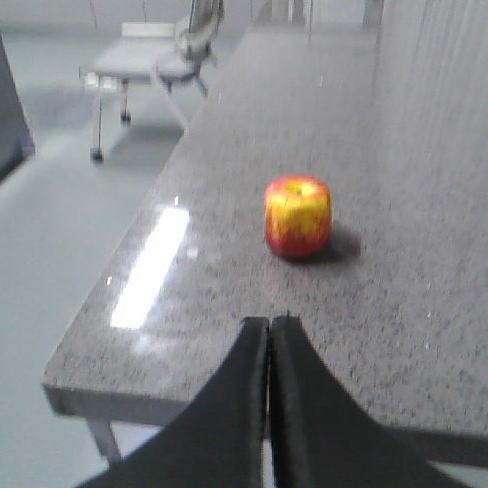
| required jaw opening for the apple | 0.06 m |
